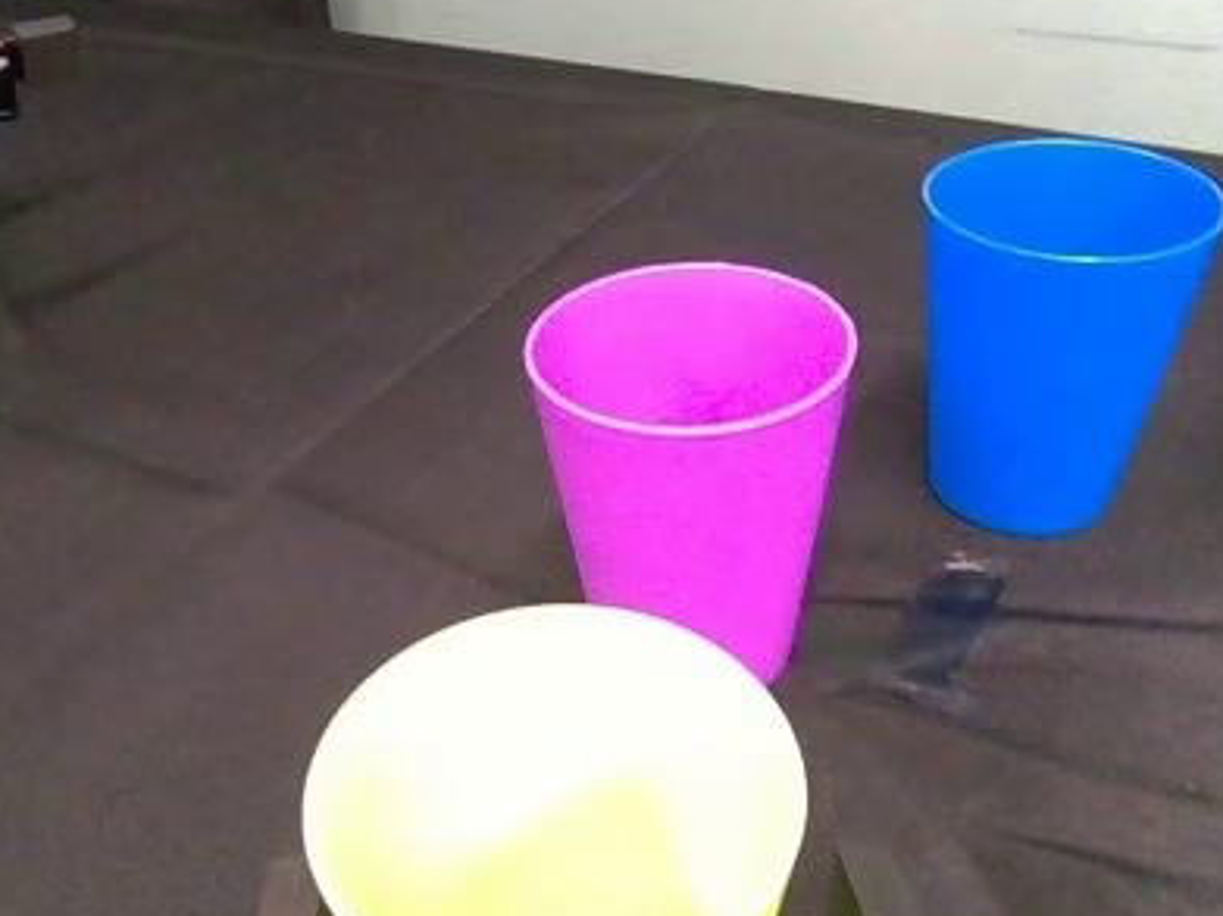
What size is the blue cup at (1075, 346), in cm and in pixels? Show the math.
Physical size ~ 9.5 cm
Edge pixels: (1075, 139), (1075, 529)
Apparent size = 529 - 139 = 390 px
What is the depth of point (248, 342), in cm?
42.2
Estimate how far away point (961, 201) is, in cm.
29.9
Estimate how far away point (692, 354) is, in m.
0.274
